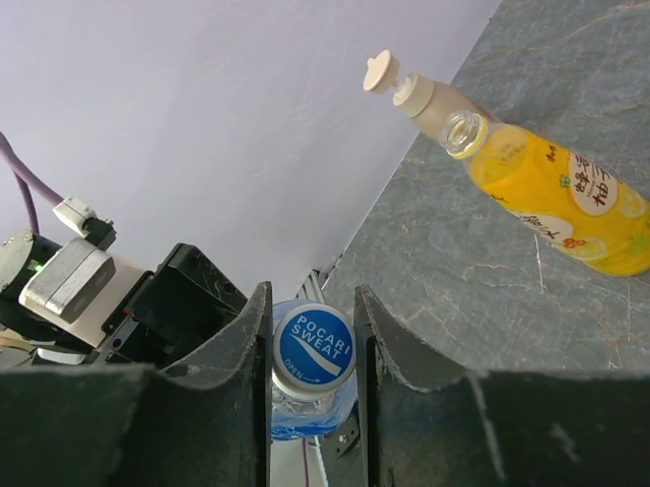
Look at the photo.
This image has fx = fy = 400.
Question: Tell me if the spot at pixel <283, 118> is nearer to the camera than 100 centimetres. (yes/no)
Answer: Yes.

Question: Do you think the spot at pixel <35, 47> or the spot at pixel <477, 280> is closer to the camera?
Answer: The spot at pixel <477, 280>.

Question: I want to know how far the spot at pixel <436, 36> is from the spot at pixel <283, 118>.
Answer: 31.2 centimetres.

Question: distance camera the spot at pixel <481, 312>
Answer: 45.4 centimetres.

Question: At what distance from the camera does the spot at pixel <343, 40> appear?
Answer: 68.4 centimetres.

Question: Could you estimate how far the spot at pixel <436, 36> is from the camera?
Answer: 71.1 centimetres.

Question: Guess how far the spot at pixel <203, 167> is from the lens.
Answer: 74.1 centimetres.

